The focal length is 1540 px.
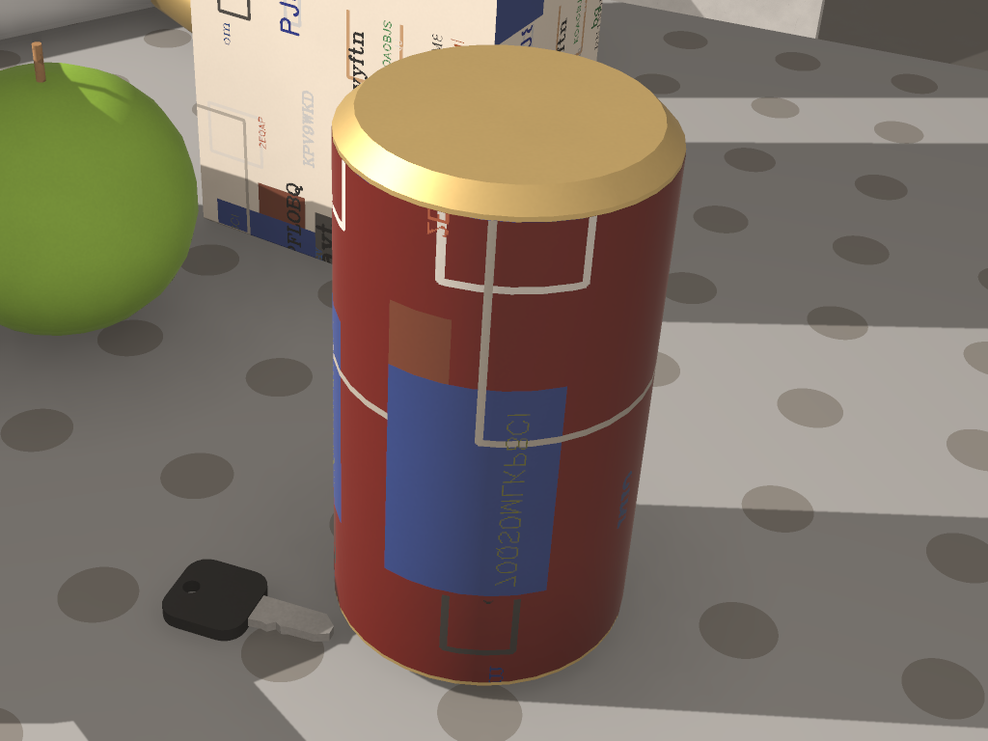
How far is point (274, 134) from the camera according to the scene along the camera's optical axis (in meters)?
0.453

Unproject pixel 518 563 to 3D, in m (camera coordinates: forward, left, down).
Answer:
(0.307, -0.005, 0.039)

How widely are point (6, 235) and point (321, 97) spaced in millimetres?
99

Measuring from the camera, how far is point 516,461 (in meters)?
0.292

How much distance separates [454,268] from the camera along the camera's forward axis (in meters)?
0.268

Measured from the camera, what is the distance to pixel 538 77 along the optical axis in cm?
29.7

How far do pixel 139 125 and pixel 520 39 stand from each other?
0.103m

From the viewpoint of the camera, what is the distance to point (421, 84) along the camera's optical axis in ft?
0.957

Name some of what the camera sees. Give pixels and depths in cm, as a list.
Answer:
- key (235, 605): 34.3 cm

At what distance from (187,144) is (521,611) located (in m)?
0.269

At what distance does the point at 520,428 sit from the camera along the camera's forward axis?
0.287m

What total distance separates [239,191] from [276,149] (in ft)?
0.077

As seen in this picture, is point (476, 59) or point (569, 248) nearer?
point (569, 248)

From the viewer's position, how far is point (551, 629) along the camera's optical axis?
1.056 feet

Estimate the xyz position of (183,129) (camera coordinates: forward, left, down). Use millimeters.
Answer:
(535, 108, -83)

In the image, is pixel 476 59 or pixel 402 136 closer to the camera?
pixel 402 136

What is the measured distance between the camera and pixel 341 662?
0.335 m

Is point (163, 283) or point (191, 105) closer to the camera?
point (163, 283)
